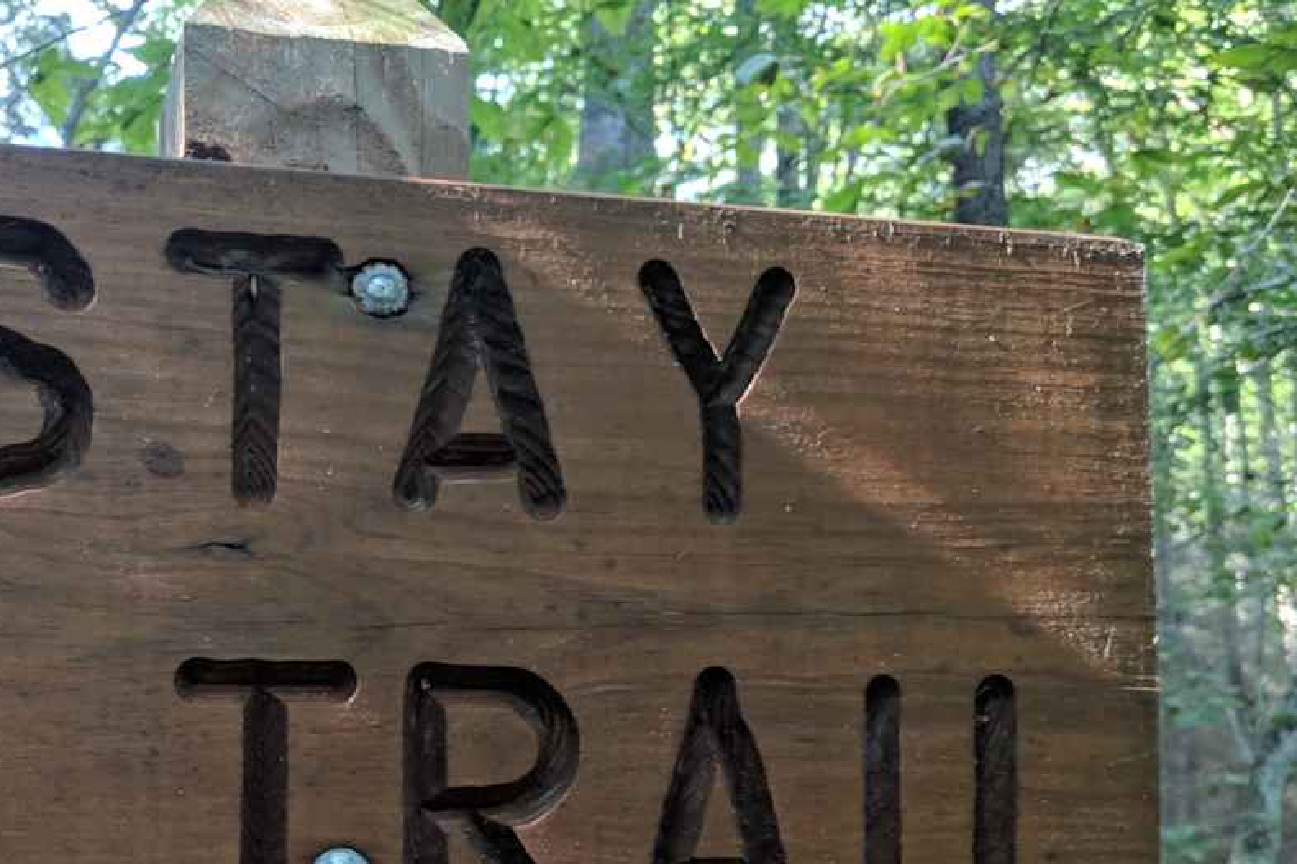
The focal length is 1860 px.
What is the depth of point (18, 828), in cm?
51.3
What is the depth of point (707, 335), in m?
0.569
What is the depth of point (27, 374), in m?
0.524
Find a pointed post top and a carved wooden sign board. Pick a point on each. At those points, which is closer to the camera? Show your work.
Pointed post top: pixel (320, 69), depth ≈ 59.9 cm
Carved wooden sign board: pixel (232, 591), depth ≈ 52.6 cm
Depths: 52.6 < 59.9
Closer to the camera: carved wooden sign board
